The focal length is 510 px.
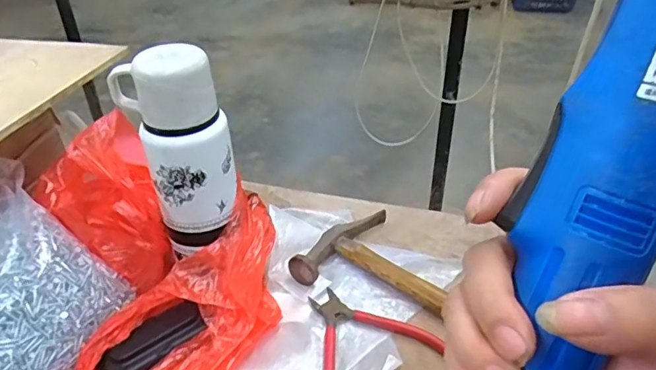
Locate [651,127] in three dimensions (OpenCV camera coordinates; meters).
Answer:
(0.098, -0.017, 0.154)

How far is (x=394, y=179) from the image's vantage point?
2.02m

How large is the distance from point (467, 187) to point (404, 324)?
4.978ft

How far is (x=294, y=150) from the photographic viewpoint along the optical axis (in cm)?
229.3

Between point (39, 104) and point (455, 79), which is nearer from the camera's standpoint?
point (39, 104)

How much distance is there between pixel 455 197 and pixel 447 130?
0.61m

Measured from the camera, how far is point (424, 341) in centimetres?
48.1

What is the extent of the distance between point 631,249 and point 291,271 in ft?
1.37

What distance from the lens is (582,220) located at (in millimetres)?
164

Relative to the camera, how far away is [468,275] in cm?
19.1

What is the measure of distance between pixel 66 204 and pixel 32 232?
4.7 cm

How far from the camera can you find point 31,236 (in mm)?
443

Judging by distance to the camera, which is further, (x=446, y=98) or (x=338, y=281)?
(x=446, y=98)

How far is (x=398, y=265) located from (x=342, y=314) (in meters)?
0.09

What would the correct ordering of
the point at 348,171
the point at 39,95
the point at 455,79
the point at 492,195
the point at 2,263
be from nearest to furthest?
the point at 492,195, the point at 2,263, the point at 39,95, the point at 455,79, the point at 348,171

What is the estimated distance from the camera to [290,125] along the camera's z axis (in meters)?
2.30

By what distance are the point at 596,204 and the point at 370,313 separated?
365 millimetres

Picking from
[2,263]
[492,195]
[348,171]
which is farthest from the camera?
[348,171]

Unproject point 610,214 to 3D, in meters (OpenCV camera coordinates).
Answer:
(0.088, 0.009, 0.160)

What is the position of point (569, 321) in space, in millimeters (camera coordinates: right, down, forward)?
(73, 41, 155)

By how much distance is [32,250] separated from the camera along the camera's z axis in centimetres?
43.6

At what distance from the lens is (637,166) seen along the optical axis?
0.511 feet
